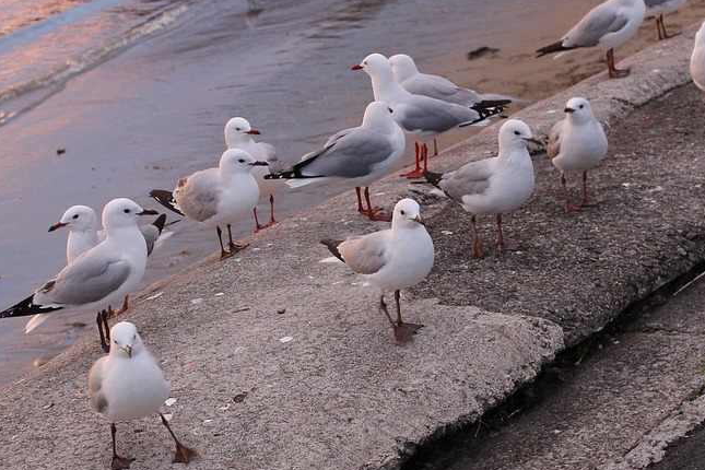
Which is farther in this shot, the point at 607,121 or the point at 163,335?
the point at 607,121

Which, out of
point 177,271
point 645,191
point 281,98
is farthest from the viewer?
point 281,98

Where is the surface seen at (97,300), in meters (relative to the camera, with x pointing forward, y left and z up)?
(6.31, 1.36, -0.34)

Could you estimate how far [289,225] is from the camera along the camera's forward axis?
7697mm

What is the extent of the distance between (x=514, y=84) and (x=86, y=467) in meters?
7.01

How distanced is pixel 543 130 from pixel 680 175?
1.40 meters

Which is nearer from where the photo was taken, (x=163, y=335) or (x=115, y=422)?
(x=115, y=422)

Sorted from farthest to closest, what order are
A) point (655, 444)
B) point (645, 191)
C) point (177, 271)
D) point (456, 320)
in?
point (177, 271) → point (645, 191) → point (456, 320) → point (655, 444)

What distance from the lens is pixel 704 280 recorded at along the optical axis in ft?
19.6

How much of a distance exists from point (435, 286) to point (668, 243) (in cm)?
117

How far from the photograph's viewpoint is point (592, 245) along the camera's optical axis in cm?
616

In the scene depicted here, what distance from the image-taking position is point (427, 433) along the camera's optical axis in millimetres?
4828

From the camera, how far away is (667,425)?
188 inches

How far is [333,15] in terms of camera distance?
14591 mm

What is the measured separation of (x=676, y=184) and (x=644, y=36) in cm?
535

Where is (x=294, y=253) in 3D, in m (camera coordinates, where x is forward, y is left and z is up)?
(7.01, 0.34, -0.11)

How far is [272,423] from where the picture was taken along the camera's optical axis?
16.2 feet

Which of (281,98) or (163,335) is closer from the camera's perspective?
(163,335)

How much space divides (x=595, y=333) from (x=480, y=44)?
23.7 feet

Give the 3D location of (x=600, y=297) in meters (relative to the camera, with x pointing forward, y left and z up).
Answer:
(5.65, -1.15, -0.30)

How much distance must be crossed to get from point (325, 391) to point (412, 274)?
0.77 metres

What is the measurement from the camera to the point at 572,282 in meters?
5.78

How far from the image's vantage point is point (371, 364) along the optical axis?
527 cm
